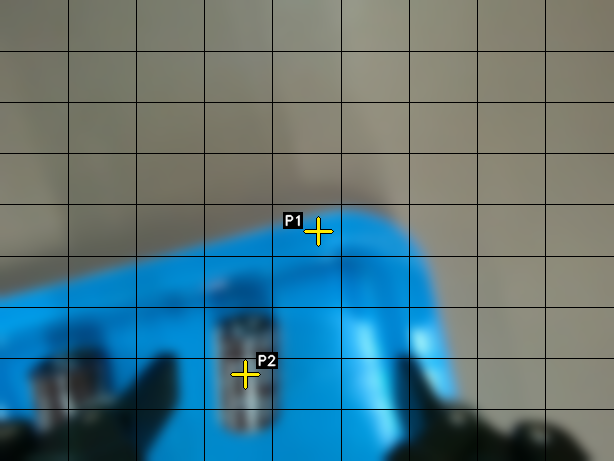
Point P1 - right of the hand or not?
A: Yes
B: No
A
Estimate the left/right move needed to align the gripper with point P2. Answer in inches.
Left 0.7 inches.
